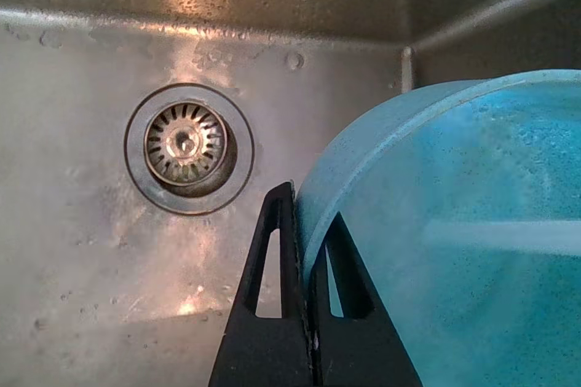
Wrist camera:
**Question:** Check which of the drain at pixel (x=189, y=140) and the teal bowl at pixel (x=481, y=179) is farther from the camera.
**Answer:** drain

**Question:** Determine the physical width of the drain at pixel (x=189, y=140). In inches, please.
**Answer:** 4

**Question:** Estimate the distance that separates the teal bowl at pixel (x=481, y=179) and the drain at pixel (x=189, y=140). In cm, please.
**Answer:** 25

